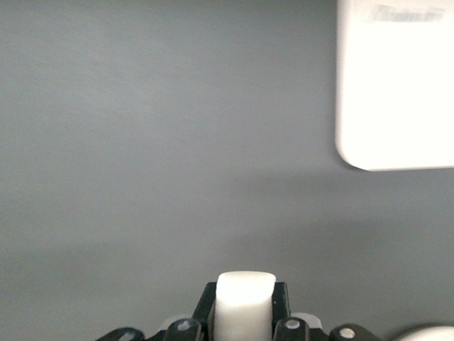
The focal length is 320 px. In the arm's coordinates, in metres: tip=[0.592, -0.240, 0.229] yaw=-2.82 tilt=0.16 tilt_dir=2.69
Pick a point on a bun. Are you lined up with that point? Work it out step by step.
Bun: at (246, 309)
Going straight down, the gripper lands at: (247, 315)
Error right in the image ≈ -0.002 m
Error up in the image ≈ 0.021 m
Image right, in the arm's axes = (cos(yaw), sin(yaw)) = (cos(-2.82), sin(-2.82)) = (-0.949, -0.316)
Image up, in the arm's axes = (-sin(yaw), cos(yaw)) = (0.316, -0.949)
Move = error right * image right + error up * image up = -0.002 * (-0.949, -0.316) + 0.021 * (0.316, -0.949) = (0.009, -0.019) m
New position = tip + move = (0.592, -0.240) + (0.009, -0.019) = (0.601, -0.259) m
Length of the move = sqrt(0.009^2 + (-0.019)^2) = 0.021 m
Lined up (within 0.02 m)? 0.021 >= 0.02, so no
